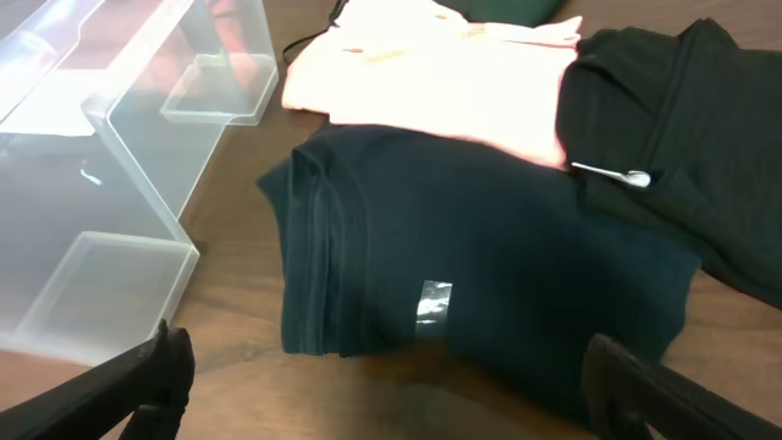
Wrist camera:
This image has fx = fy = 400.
distance from camera to the folded dark teal garment at 464,281:
16.7 cm.
